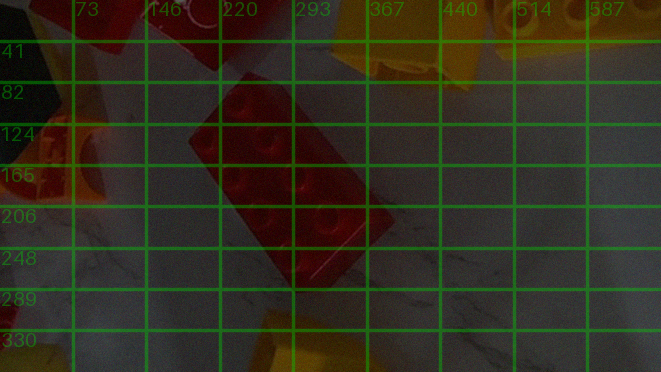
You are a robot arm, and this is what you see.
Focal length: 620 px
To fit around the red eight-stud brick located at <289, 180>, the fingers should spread 34 millimetres.
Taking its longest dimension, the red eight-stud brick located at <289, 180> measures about 65 millimetres.
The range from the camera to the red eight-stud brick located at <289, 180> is 180 millimetres.
